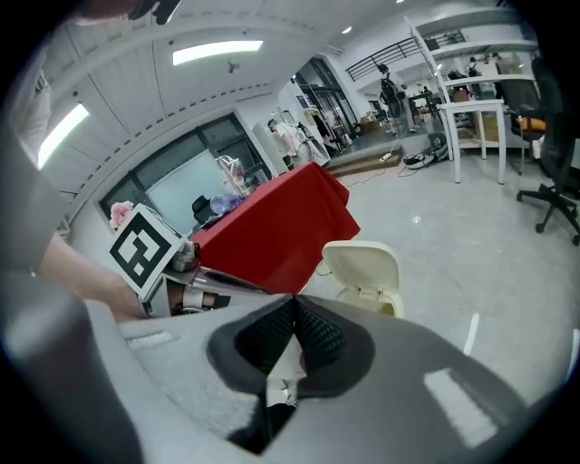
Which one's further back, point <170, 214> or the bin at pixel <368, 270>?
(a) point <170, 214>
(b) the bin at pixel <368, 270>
a
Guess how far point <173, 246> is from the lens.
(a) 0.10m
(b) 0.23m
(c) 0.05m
a
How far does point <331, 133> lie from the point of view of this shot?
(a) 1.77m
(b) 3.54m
b
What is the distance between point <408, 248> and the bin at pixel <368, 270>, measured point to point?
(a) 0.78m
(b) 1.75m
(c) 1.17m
a
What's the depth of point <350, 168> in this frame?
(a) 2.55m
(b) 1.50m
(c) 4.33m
a
